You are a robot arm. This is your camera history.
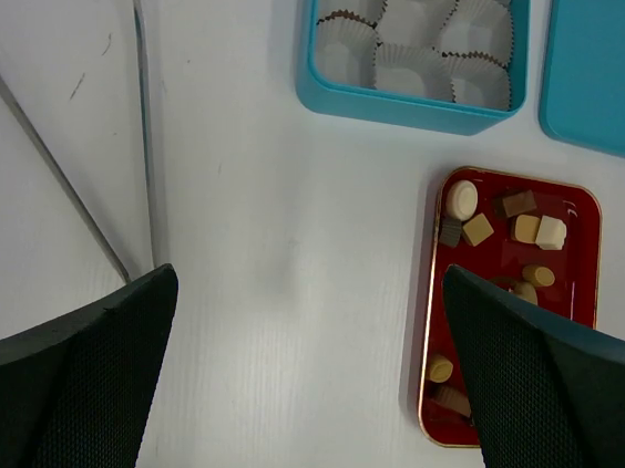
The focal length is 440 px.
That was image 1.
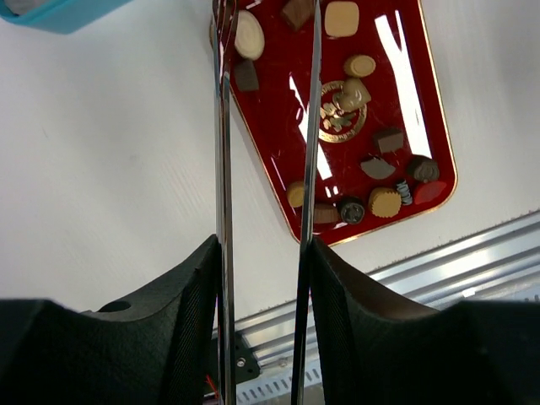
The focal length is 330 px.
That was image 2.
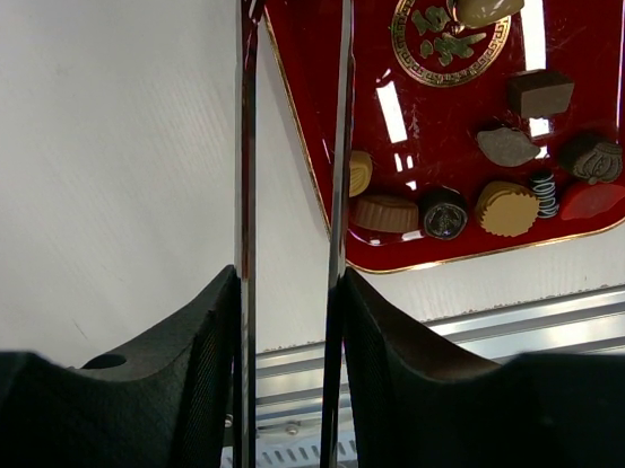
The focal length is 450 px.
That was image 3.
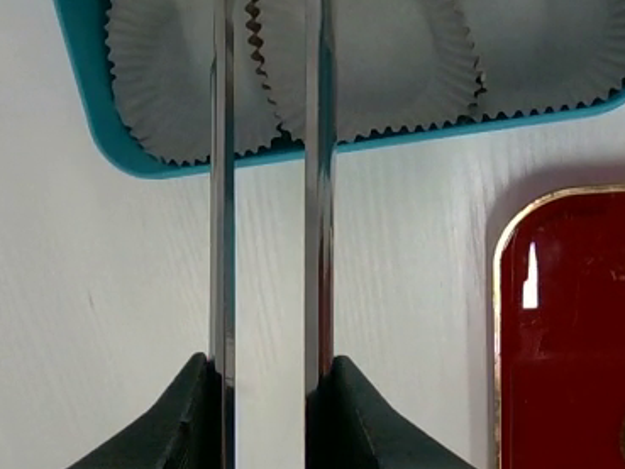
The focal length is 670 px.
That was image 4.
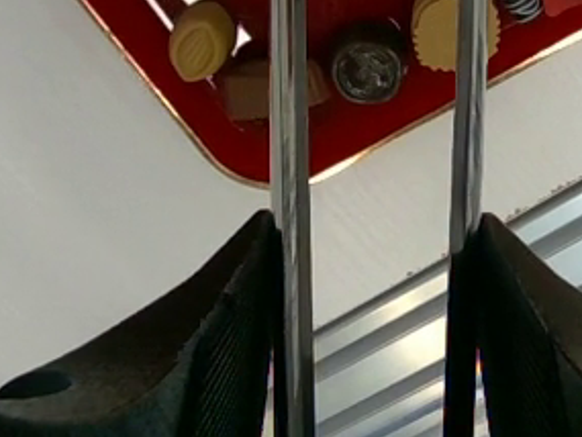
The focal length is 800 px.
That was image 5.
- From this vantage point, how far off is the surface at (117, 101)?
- 11.8 inches
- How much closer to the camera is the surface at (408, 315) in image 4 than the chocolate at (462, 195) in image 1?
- 3.3 inches
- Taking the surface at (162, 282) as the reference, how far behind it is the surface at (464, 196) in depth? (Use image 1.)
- 9.6 inches
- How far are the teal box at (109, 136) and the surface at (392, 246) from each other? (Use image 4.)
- 4.8 inches
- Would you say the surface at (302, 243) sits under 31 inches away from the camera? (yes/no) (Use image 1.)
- Yes
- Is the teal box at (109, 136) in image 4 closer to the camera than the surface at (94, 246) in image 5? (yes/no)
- Yes
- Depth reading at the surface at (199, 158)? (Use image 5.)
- 12.2 inches
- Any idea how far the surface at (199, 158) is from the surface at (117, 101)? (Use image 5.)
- 1.4 inches
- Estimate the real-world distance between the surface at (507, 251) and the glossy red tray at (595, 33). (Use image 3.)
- 4.5 inches
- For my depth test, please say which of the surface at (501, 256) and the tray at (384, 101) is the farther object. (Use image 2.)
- The surface at (501, 256)
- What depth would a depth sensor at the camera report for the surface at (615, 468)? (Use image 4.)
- 11.7 inches
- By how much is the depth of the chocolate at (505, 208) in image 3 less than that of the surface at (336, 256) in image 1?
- 5.3 inches
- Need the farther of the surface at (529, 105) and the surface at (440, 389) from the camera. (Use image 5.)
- The surface at (440, 389)
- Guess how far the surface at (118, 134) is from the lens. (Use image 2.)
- 12.4 inches
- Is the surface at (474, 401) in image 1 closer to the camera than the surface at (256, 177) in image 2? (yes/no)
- Yes
